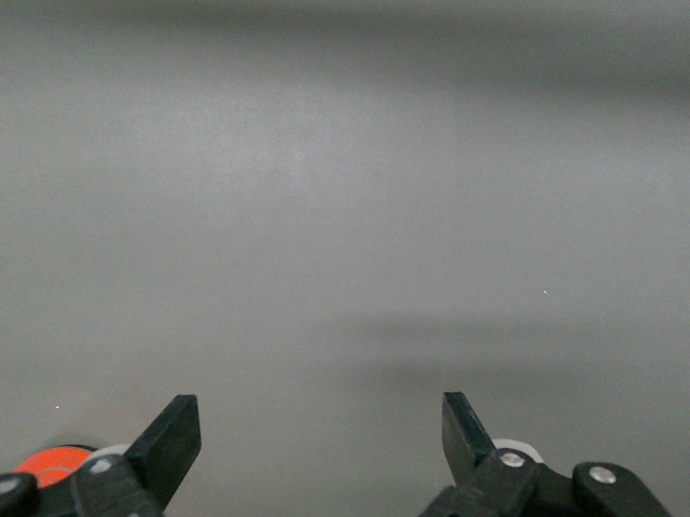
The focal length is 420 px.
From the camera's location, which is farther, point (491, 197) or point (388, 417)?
point (388, 417)

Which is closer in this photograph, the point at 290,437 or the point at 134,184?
the point at 134,184

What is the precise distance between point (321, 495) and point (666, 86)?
2.461 ft

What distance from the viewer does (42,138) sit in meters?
0.567

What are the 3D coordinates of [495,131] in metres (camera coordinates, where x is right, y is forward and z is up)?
(0.198, 0.561, 0.177)

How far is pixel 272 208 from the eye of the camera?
0.576 m

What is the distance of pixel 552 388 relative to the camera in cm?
60.0

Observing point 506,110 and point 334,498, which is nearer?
point 506,110

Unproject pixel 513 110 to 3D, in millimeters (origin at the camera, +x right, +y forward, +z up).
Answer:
(222, 558, 205)

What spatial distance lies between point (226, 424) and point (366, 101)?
1.643ft

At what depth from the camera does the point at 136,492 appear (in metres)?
0.089

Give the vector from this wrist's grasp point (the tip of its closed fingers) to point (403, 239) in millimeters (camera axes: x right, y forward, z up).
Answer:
(87, 414, 95)

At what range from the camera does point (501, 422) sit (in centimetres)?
60.7

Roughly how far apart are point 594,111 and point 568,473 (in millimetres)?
518

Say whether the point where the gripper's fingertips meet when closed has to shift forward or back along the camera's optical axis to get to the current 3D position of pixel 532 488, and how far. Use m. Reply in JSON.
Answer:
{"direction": "back", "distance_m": 0.067}

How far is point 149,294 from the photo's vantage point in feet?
1.940

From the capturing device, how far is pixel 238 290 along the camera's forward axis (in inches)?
23.20

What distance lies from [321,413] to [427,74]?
1.623ft

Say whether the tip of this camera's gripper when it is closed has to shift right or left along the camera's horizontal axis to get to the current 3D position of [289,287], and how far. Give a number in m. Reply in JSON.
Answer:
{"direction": "left", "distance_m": 0.072}

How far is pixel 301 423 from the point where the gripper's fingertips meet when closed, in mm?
482

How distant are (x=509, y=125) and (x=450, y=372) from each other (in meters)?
0.352

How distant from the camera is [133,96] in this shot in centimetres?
56.0

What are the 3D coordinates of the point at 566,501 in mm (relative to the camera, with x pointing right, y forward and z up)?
(52, 99, -57)

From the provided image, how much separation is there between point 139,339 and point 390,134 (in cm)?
45.9

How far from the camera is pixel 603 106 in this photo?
55.6 cm
